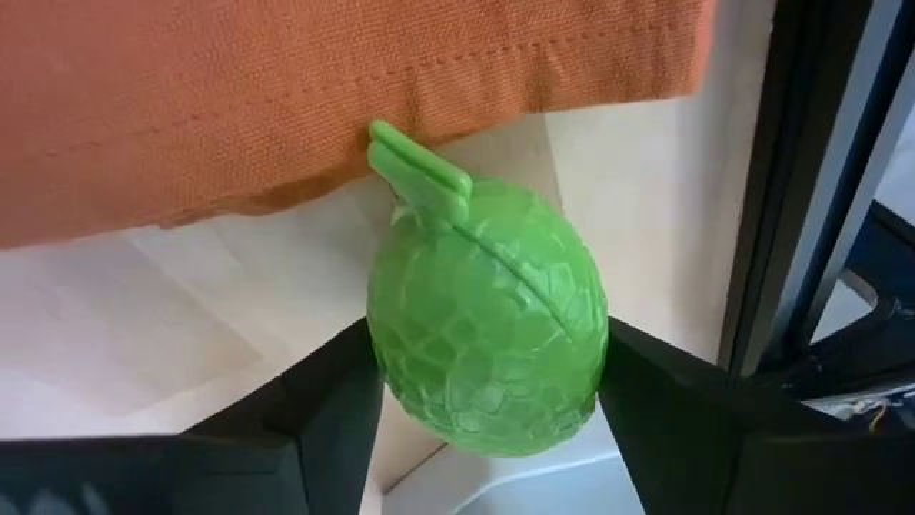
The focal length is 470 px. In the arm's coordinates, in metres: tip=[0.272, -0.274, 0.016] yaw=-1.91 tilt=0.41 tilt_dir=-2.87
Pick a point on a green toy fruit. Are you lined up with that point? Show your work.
Green toy fruit: at (486, 329)
Spot straight below the gripper: (502, 336)
Error right in the picture ≈ -0.012 m
Error up in the picture ≈ 0.027 m
Picture right, in the arm's axes = (cos(yaw), sin(yaw)) = (cos(-1.91), sin(-1.91)) = (-0.333, -0.943)
Picture up, in the arm's axes = (-sin(yaw), cos(yaw)) = (0.943, -0.333)
Move = error right × picture right + error up × picture up = -0.012 × (-0.333, -0.943) + 0.027 × (0.943, -0.333) = (0.029, 0.002) m
Goal = tip + move = (0.272, -0.274) + (0.029, 0.002) = (0.301, -0.272) m
Length of the move = √(0.029² + 0.002²) = 0.029 m
Lined up (within 0.02 m)? 0.029 ≥ 0.02, so no
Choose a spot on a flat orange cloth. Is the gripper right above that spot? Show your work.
Flat orange cloth: at (286, 86)
Spot straight below the gripper: (502, 336)
Error right in the picture ≈ -0.036 m
Error up in the picture ≈ 0.059 m
Picture right, in the arm's axes = (cos(yaw), sin(yaw)) = (cos(-1.91), sin(-1.91)) = (-0.333, -0.943)
Picture up, in the arm's axes = (-sin(yaw), cos(yaw)) = (0.943, -0.333)
Move = error right × picture right + error up × picture up = -0.036 × (-0.333, -0.943) + 0.059 × (0.943, -0.333) = (0.068, 0.014) m
Goal = tip + move = (0.272, -0.274) + (0.068, 0.014) = (0.340, -0.260) m
Length of the move = √(0.068² + 0.014²) = 0.069 m
Lined up (within 0.02 m)? 0.069 ≥ 0.02, so no
